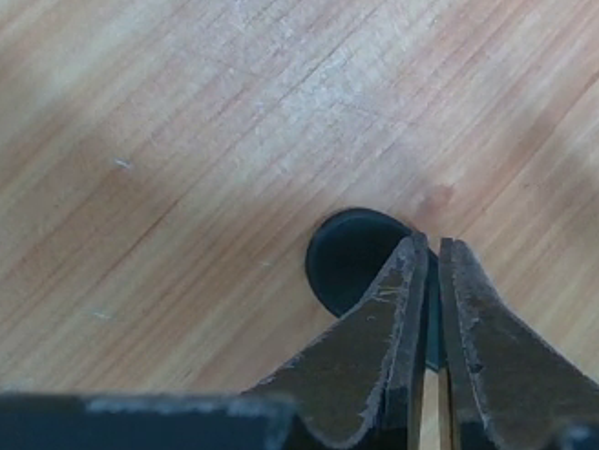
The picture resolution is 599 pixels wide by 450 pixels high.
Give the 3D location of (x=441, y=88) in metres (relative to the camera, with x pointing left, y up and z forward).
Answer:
(-0.027, 0.026, 0.149)

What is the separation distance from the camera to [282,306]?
15.0 centimetres

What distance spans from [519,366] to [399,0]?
0.264 ft

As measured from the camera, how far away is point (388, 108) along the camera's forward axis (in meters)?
0.146

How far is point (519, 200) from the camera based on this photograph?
0.161 m

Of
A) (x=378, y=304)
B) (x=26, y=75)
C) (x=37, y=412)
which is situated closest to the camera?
(x=37, y=412)

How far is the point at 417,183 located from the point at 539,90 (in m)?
0.033

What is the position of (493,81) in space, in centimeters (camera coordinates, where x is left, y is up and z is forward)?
(-3.9, 2.8, 15.2)

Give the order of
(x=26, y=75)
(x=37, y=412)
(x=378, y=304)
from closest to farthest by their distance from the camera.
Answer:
(x=37, y=412), (x=378, y=304), (x=26, y=75)

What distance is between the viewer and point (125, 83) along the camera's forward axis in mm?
132

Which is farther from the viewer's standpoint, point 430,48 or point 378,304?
point 430,48

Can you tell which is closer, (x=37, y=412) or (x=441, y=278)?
(x=37, y=412)

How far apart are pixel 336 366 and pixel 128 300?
0.063 meters

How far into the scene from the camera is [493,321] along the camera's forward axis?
0.101m

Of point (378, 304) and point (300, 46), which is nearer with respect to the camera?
point (378, 304)

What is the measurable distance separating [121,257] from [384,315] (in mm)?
54

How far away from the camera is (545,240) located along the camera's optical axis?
165mm

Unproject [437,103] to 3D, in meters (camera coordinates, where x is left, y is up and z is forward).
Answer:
(-0.027, 0.023, 0.149)

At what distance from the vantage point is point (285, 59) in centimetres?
13.8

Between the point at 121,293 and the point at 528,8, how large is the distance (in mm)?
93

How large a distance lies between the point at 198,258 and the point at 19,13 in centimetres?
4.8

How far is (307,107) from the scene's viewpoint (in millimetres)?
142

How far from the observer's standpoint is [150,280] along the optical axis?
14.1 cm
